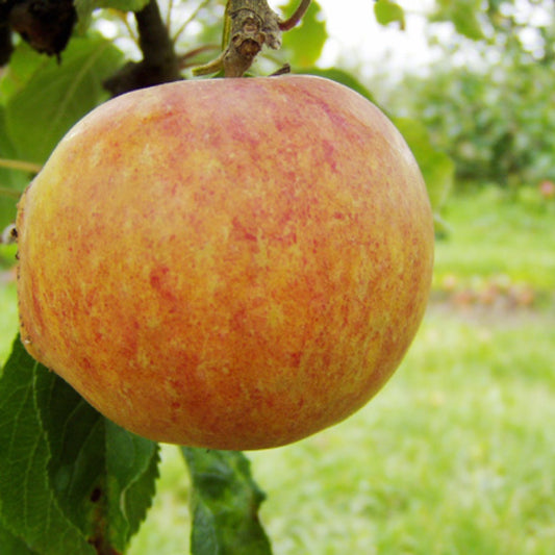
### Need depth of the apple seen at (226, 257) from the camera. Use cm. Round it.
19cm.

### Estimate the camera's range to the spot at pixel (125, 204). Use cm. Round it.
19cm.

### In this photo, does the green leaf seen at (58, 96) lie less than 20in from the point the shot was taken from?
Yep.

